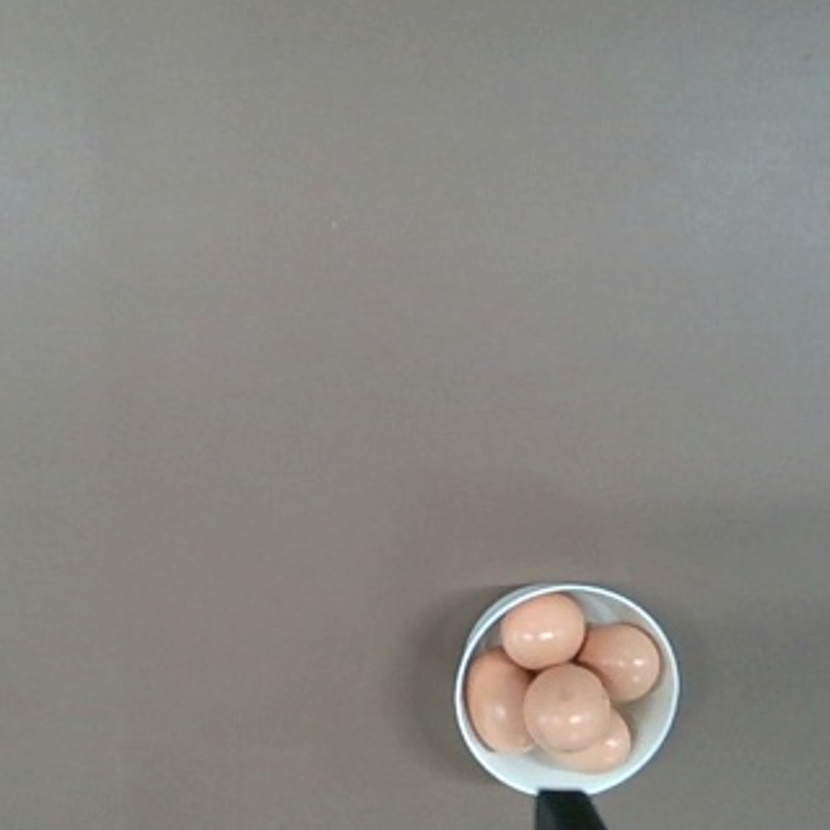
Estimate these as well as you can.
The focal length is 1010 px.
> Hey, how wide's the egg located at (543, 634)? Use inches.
about 1.8 inches
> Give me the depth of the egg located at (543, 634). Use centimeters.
about 51.4 centimeters
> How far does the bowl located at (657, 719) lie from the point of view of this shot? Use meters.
about 0.529 meters
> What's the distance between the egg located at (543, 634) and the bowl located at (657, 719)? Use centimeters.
about 8.2 centimeters
